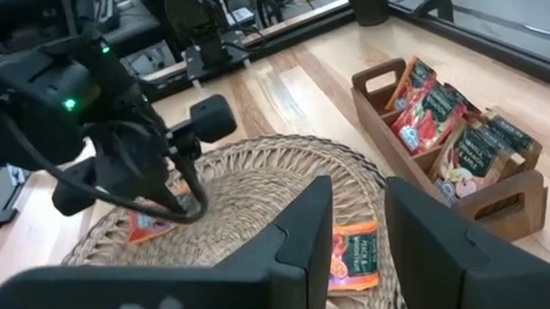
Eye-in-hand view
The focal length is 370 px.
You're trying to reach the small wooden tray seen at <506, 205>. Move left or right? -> The small wooden tray seen at <506, 205>? right.
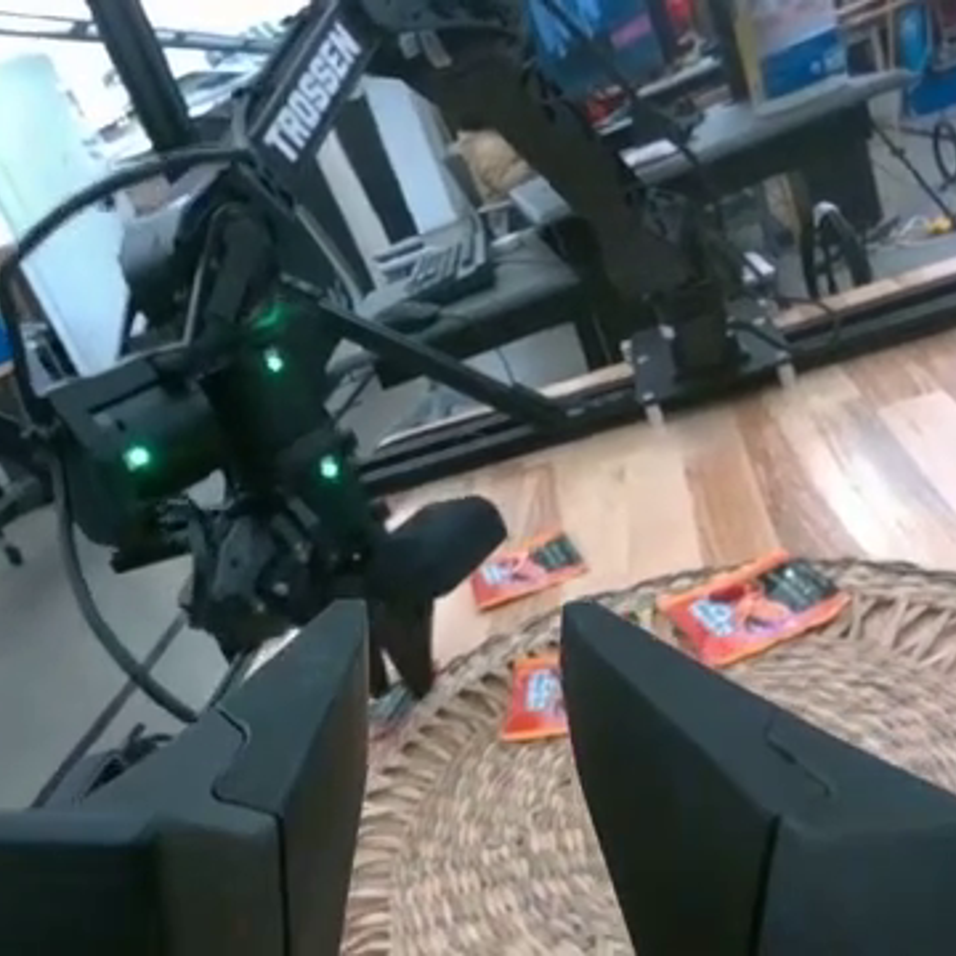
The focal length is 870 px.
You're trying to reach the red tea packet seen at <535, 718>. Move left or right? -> The red tea packet seen at <535, 718>? right.
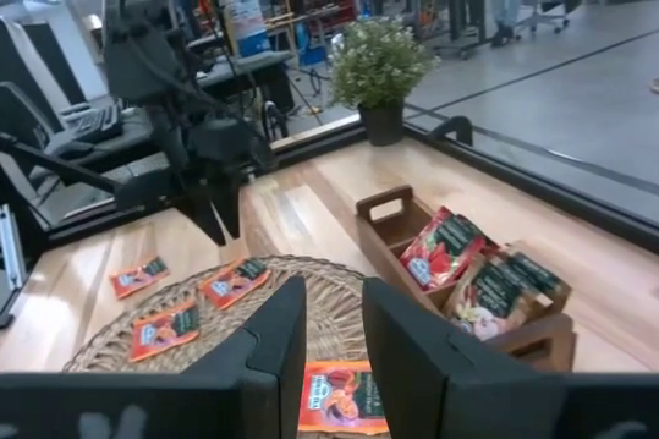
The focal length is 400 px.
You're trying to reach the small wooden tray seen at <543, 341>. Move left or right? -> The small wooden tray seen at <543, 341>? right.
